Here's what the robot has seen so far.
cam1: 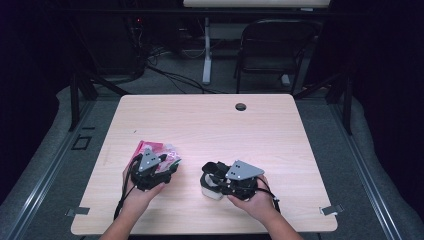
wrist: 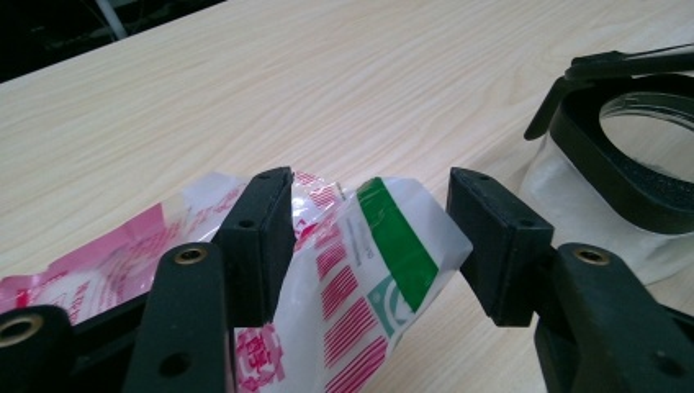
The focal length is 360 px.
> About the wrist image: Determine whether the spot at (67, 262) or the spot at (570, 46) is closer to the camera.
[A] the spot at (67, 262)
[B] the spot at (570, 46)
[A] the spot at (67, 262)
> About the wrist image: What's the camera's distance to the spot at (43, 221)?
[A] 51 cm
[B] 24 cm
[B] 24 cm
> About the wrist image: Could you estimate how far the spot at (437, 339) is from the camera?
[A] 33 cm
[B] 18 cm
[B] 18 cm
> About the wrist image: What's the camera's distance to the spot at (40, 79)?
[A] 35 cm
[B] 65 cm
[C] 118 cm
[A] 35 cm
